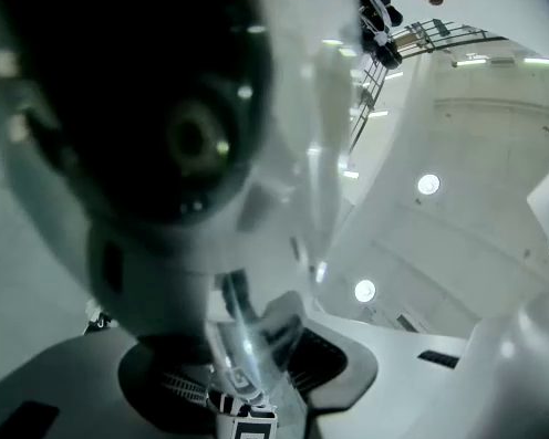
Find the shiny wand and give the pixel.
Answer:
(238, 328)

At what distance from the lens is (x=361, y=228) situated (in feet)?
16.29

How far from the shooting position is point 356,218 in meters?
4.90

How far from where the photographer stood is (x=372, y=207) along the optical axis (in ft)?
15.80

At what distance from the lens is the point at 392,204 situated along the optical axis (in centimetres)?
476.8

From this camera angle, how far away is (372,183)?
4.62m

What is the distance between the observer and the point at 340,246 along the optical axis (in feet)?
16.77
